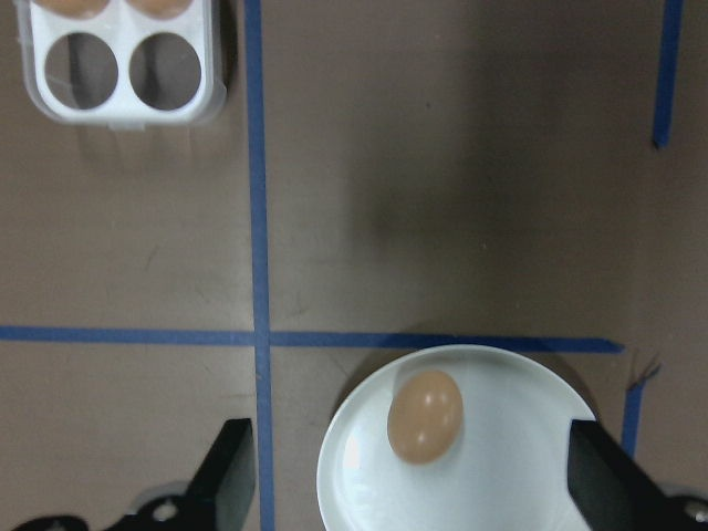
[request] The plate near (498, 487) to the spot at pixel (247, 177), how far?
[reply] 25.9 cm.
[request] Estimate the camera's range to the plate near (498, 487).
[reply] 33.8 cm.
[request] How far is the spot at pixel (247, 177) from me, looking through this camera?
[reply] 31.6 cm.
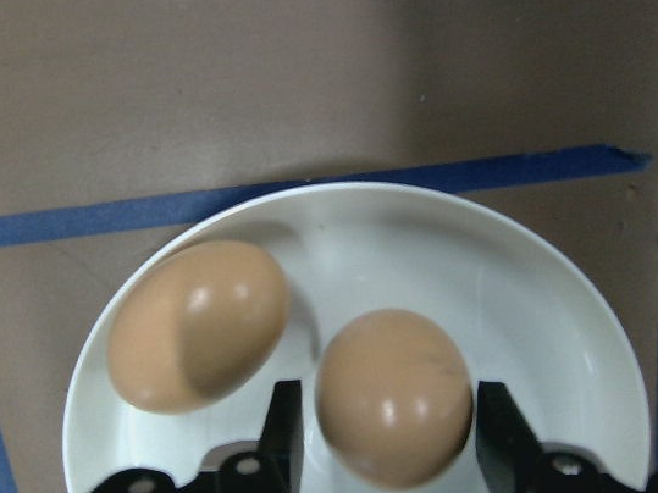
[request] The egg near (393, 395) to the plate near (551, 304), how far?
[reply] 7.5 cm.
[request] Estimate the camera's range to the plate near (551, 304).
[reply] 18.1 cm.
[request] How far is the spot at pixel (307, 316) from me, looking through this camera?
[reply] 18.8 cm.
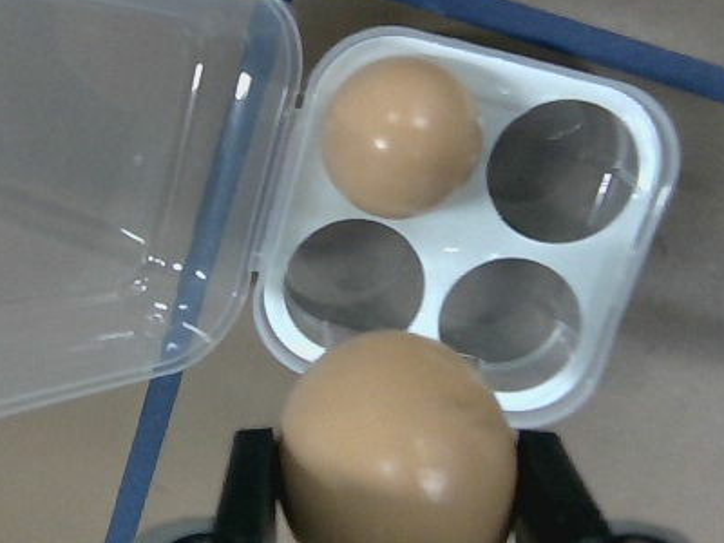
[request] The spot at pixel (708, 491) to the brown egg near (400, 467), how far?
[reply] 20.2 cm.
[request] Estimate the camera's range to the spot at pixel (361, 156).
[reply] 20.5 cm.
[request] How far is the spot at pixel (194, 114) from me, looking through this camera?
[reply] 25.3 cm.
